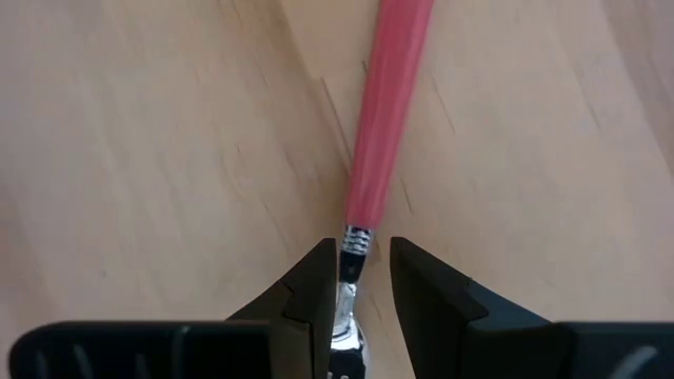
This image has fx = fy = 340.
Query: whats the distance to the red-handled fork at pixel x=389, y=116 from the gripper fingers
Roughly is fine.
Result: roughly 2 inches
